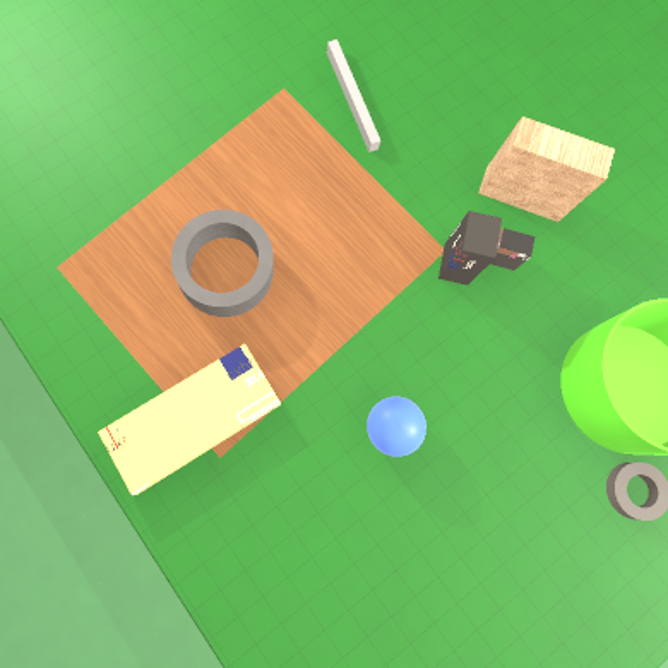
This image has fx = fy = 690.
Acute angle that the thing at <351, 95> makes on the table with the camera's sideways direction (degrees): 69
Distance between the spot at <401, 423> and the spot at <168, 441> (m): 0.229
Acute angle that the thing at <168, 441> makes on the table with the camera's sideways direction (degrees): 33
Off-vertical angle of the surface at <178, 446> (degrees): 90
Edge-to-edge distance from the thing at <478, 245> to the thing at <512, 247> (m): 0.014
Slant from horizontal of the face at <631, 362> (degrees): 0
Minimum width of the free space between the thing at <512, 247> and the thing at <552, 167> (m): 0.052
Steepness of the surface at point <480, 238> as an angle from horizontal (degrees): 0
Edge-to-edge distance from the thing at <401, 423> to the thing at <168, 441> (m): 0.089
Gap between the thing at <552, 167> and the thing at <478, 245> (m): 0.068
